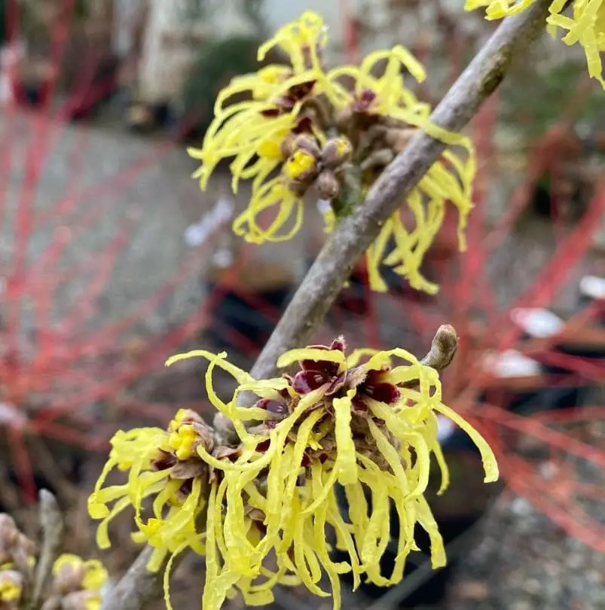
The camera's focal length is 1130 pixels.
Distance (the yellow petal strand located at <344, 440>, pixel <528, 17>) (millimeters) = 71
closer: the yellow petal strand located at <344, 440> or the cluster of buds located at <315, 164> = yellow petal strand
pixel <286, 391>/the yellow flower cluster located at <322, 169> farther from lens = yellow flower cluster located at <322, 169>
